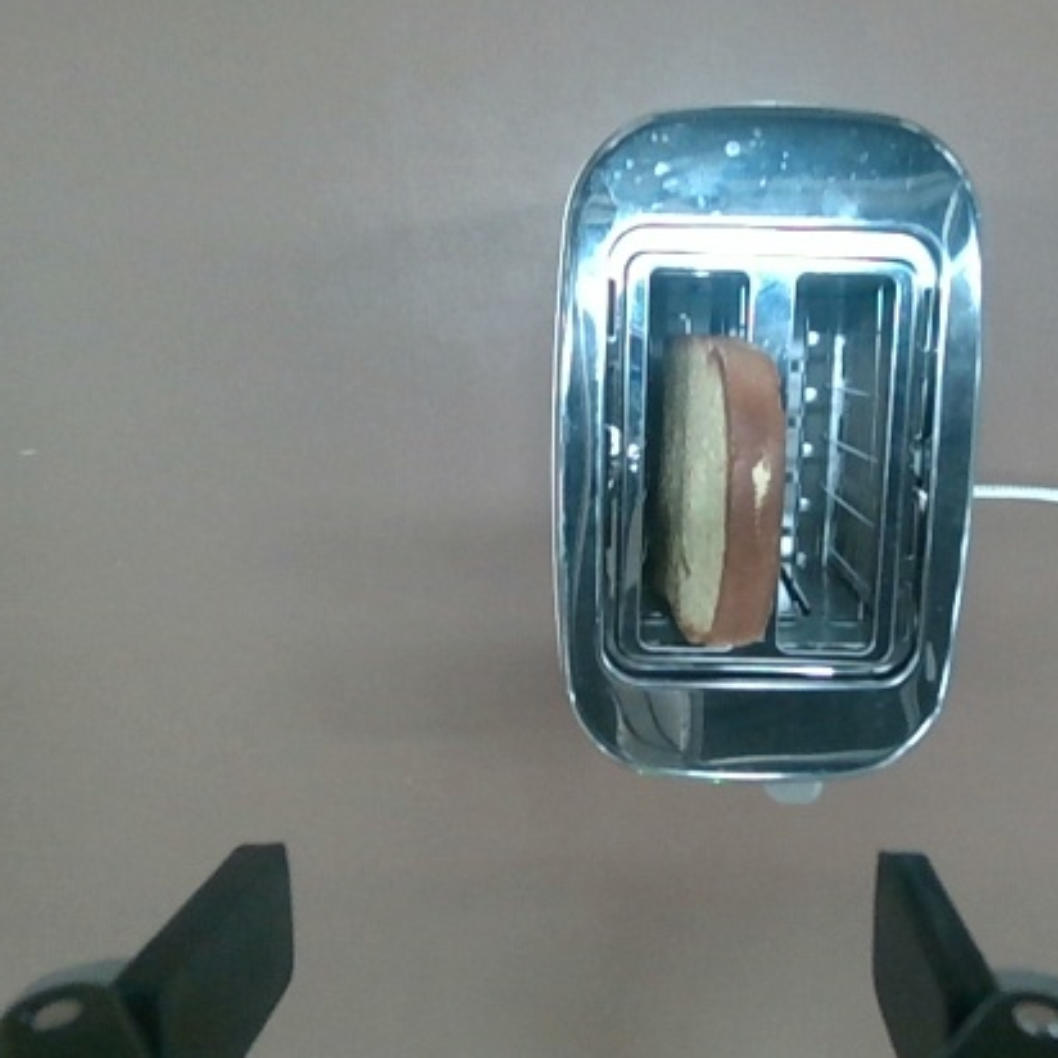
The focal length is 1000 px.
Question: If you ran np.fliplr on the photo, which side would the bread at <722, 399> appear on, right or left?
Answer: left

Question: If the bread at <722, 399> were pushed a little toward the left edge of the frame, would it get farther from the centre?
Answer: no

